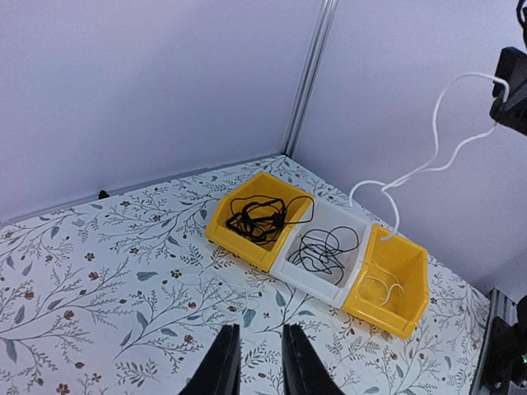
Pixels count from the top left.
Quick check: width of the white bin at (346,222)? Use millimetres. Leave out the unit. 117
